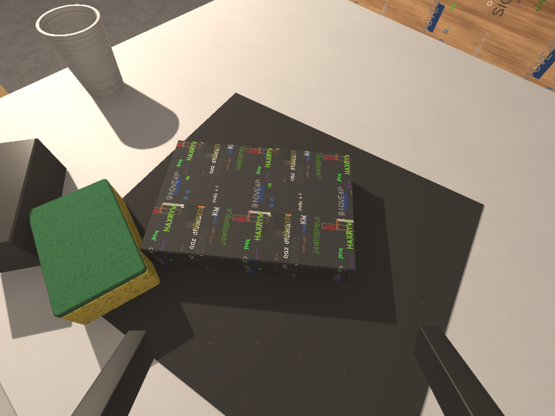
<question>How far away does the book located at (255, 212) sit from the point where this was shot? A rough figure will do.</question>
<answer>11 inches.</answer>
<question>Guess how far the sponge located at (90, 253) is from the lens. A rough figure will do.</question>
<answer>9 inches.</answer>
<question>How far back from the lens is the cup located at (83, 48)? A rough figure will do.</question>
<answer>13 inches.</answer>
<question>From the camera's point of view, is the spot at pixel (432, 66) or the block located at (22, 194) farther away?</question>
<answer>The spot at pixel (432, 66).</answer>
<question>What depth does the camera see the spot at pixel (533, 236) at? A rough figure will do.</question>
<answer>12 inches.</answer>
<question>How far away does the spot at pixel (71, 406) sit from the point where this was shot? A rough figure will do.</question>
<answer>9 inches.</answer>
